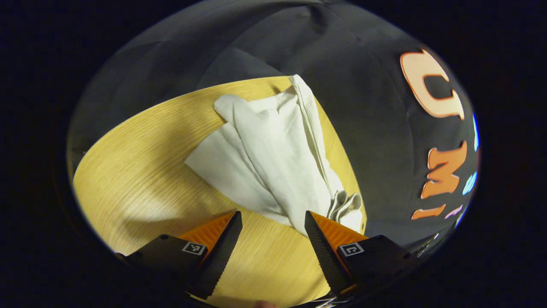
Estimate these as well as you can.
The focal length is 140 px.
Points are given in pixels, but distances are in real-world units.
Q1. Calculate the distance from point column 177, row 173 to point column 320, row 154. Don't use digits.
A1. Twenty-four centimetres.

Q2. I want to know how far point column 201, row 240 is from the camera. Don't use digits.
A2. Seven centimetres.

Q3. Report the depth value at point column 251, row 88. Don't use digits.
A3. Twenty-three centimetres.

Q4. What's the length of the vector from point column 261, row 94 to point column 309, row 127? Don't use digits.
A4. Twelve centimetres.

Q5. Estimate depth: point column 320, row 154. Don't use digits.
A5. Twenty-six centimetres.

